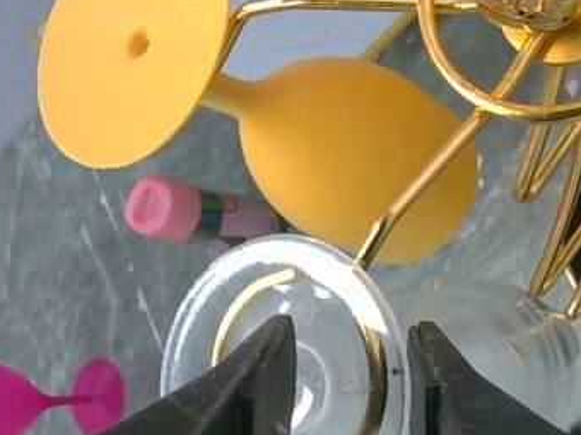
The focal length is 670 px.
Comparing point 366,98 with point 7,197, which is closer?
point 366,98

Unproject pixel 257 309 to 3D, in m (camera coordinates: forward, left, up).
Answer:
(0.164, 0.008, -0.022)

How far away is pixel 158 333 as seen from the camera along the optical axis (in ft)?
2.02

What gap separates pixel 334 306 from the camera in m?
0.15

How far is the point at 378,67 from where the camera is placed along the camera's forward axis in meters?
0.27

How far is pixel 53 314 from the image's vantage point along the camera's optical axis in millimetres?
712

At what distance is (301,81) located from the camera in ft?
0.80

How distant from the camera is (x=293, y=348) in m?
0.12

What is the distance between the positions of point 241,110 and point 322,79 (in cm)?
3.5

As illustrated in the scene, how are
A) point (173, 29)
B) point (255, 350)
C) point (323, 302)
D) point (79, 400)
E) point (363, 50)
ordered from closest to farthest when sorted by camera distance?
point (255, 350) → point (323, 302) → point (173, 29) → point (363, 50) → point (79, 400)

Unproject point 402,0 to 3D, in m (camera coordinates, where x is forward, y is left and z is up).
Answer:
(0.162, -0.027, 0.052)

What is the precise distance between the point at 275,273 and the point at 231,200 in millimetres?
347

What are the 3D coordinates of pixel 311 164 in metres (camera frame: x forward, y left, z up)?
(0.246, -0.008, 0.019)

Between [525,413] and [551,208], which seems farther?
[551,208]

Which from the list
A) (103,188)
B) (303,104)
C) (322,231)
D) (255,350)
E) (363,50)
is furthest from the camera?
(103,188)

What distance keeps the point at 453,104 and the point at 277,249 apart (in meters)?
0.35

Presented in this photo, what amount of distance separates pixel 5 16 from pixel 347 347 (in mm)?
642

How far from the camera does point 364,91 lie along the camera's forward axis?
25.5 cm

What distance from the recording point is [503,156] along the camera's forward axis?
443 mm

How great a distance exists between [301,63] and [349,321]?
0.438ft

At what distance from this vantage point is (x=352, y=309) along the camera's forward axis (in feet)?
0.48

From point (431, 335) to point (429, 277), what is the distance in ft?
1.11

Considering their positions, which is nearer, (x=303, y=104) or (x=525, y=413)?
(x=525, y=413)
